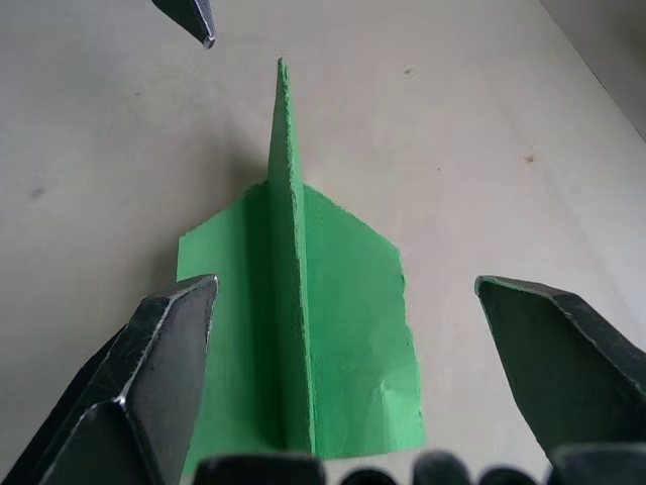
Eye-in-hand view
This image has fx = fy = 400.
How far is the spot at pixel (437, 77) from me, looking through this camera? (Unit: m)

0.193 m

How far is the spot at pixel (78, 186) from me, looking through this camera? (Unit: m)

0.167 m

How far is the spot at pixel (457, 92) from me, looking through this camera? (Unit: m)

0.192 m

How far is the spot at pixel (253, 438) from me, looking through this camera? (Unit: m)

0.130 m

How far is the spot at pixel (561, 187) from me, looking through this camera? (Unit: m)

0.179 m

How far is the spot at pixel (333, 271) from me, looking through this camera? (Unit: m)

0.147 m

